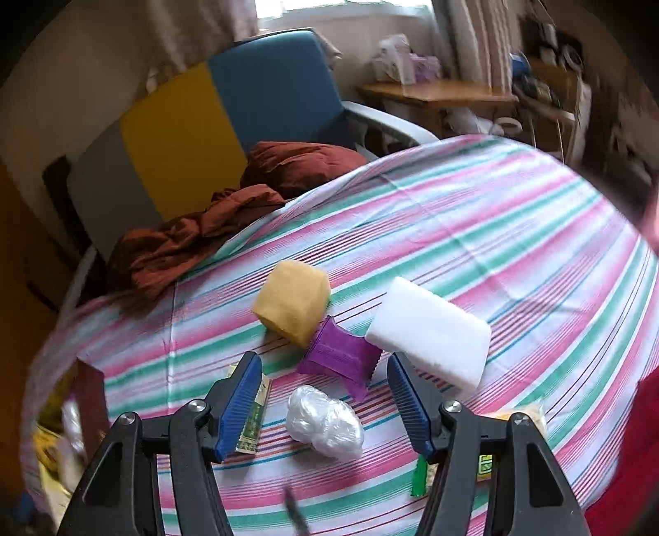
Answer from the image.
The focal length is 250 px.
Operator: Is it the case that the surface at (110, 339) lies farther from the camera than the purple packet at pixel (337, 357)? Return a boolean.
Robot: true
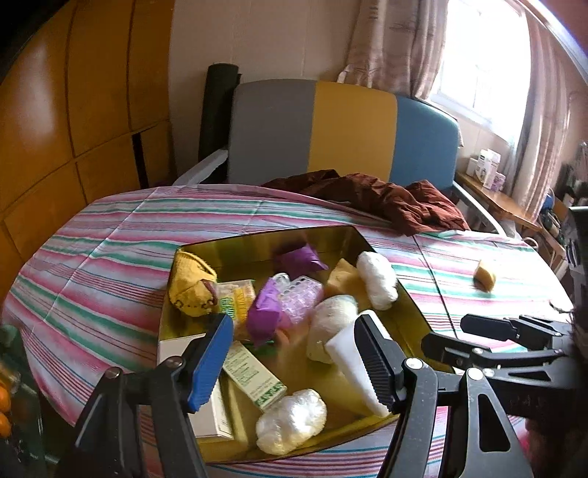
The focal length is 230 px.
Operator: Is it the case that the yellow-green packet at pixel (235, 303) lies farther from the camera than the surface at (214, 180)? Return a boolean.
Robot: false
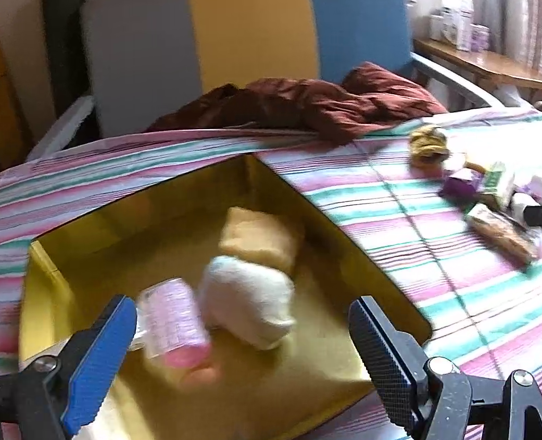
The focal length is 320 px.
Operator: Is it the case that the white cloth roll at pixel (251, 302) lies farther from the camera than the headboard at pixel (243, 24)? Return a boolean.
Robot: false
